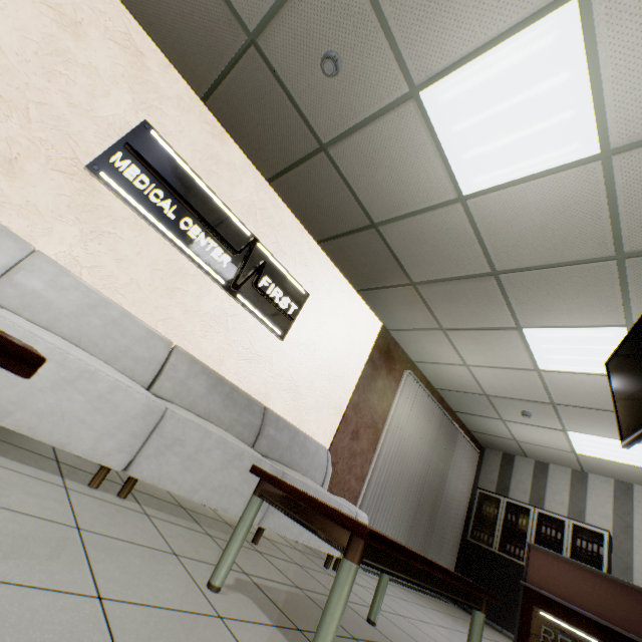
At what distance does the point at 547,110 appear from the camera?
219cm

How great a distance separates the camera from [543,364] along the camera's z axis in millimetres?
4402

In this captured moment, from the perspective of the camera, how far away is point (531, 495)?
22.8 feet

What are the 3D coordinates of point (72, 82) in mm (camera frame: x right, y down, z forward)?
(-2030, -1948, 2625)

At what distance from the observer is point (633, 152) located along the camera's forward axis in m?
2.17

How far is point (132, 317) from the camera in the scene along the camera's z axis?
107 inches

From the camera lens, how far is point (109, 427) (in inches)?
76.9

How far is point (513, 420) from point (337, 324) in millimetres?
4208

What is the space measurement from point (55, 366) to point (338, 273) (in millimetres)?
3534

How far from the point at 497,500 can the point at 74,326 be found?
8.54 m

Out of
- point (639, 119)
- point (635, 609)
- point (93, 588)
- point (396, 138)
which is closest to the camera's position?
point (93, 588)

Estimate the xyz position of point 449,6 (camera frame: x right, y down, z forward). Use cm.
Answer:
(80, -194, 198)

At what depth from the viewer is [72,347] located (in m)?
1.95

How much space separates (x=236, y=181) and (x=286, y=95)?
1.06 metres

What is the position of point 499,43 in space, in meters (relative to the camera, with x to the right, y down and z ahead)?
(1.13, -1.76, 2.03)

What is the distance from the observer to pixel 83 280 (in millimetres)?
2531

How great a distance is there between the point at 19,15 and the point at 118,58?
0.65 m

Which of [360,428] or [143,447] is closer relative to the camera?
[143,447]

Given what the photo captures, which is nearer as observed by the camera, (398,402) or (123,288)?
(123,288)

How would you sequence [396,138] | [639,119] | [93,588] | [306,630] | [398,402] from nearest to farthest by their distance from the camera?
[93,588] < [306,630] < [639,119] < [396,138] < [398,402]

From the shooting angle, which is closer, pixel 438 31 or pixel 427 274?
pixel 438 31

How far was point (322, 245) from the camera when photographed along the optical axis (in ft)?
14.4

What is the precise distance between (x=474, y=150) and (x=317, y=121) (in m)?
1.41
